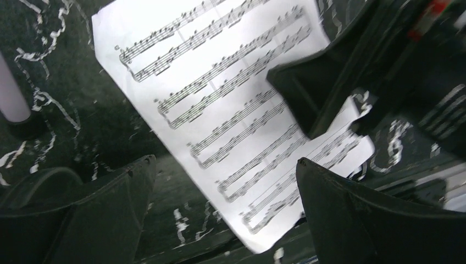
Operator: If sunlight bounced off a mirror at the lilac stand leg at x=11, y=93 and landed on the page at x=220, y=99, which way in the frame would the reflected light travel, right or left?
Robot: right
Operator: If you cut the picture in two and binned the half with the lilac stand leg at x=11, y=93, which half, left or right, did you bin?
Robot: left
